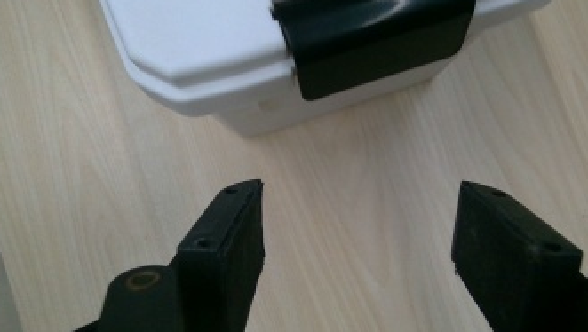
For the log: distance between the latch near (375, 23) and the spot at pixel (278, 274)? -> 7.2 in.
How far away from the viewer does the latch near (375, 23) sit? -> 5.1 in.
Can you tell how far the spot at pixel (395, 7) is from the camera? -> 5.1 in.
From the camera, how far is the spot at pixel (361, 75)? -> 5.7 in.
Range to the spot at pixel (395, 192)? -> 10.4 in.
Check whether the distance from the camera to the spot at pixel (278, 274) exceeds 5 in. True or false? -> True.
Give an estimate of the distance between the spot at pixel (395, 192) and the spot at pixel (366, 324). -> 3.6 in.
